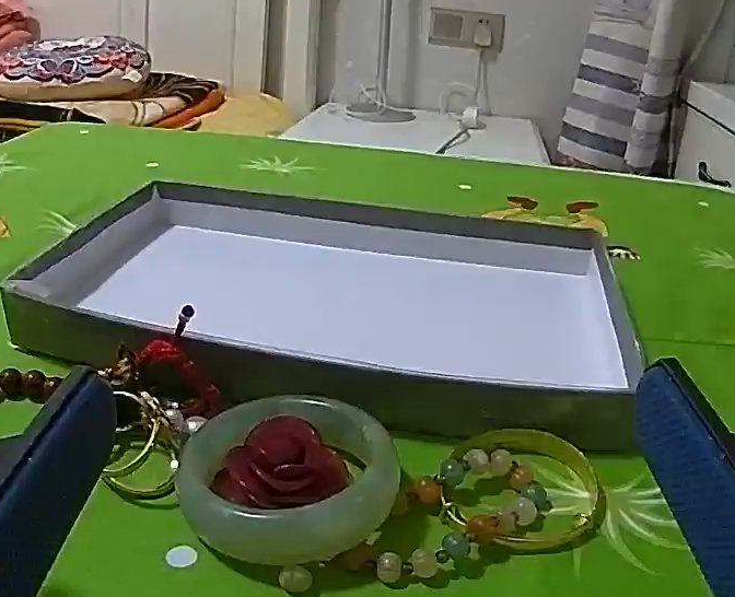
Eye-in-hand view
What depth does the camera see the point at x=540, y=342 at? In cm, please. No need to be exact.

34cm.

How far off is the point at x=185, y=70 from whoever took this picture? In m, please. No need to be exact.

1.58m.

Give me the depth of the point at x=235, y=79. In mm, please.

1572mm.

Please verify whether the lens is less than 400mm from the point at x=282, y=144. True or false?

False.

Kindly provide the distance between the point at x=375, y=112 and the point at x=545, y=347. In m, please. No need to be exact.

1.23m.

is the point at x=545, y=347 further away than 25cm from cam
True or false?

True.

